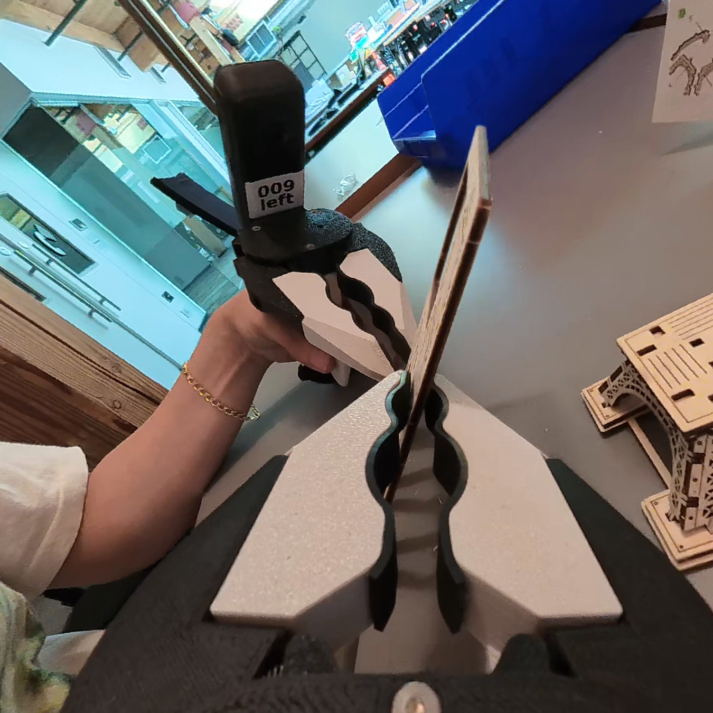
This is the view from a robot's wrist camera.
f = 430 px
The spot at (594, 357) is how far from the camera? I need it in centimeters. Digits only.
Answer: 18.9
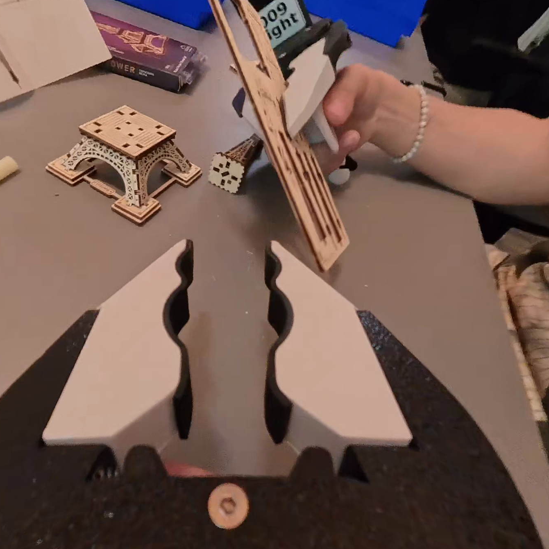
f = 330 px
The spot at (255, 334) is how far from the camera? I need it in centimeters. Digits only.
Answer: 20.1
